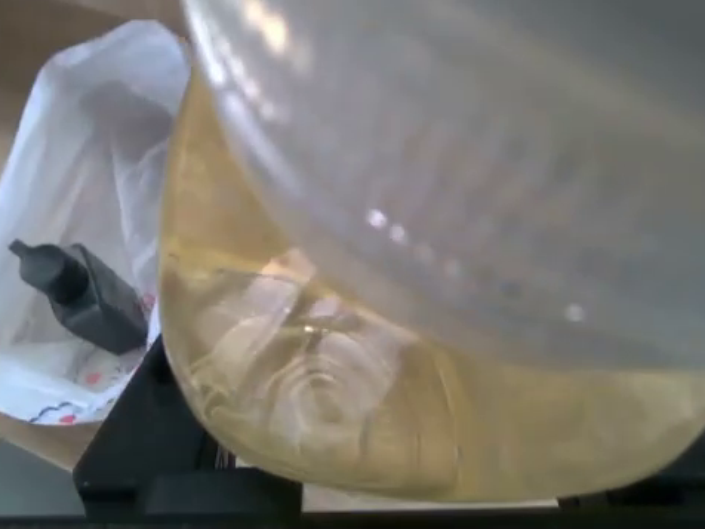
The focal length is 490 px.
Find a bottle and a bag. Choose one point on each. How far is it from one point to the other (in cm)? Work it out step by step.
Bottle: pixel (94, 301), depth ≈ 35.4 cm
Bag: pixel (77, 190), depth ≈ 44.8 cm
Gap across the image ≈ 11.4 cm
Depth gap = 44.8 − 35.4 = 9.4 cm
Total distance = √(gap across the image² + depth gap²) = √(11.4² + 9.4²) = 14.8 cm
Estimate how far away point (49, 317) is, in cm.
42.3
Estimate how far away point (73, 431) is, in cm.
41.0
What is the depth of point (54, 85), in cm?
43.6
